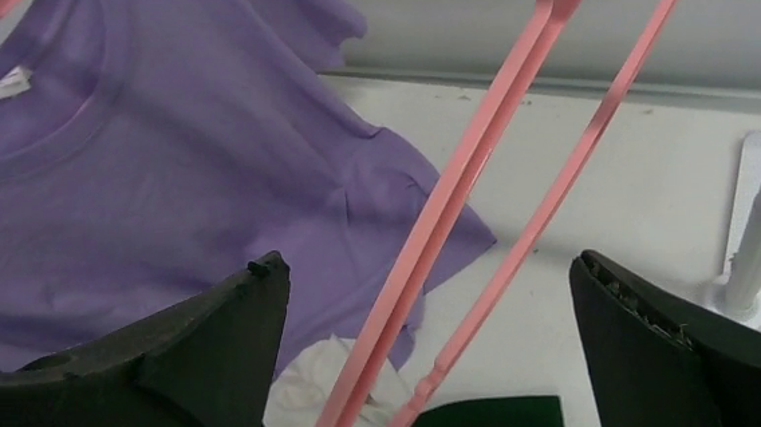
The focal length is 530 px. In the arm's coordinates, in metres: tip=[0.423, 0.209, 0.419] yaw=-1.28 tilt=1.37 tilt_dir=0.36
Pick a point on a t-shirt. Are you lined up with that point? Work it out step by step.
T-shirt: at (180, 145)
Going straight down, the gripper lands at: (580, 411)
Gap right in the picture ≈ -0.325 m
Gap up in the picture ≈ 0.231 m
Picture right, in the arm's axes = (cos(yaw), sin(yaw)) = (cos(-1.28), sin(-1.28)) = (0.287, -0.958)
Picture up, in the arm's axes = (-sin(yaw), cos(yaw)) = (0.958, 0.287)
Move = gap right × picture right + gap up × picture up = -0.325 × (0.287, -0.958) + 0.231 × (0.958, 0.287) = (0.128, 0.378) m
Target = tip + move = (0.423, 0.209) + (0.128, 0.378) = (0.551, 0.587) m
Distance to move = √(0.128² + 0.378²) = 0.399 m
Lined up (within 0.02 m)? 0.399 ≥ 0.02, so no
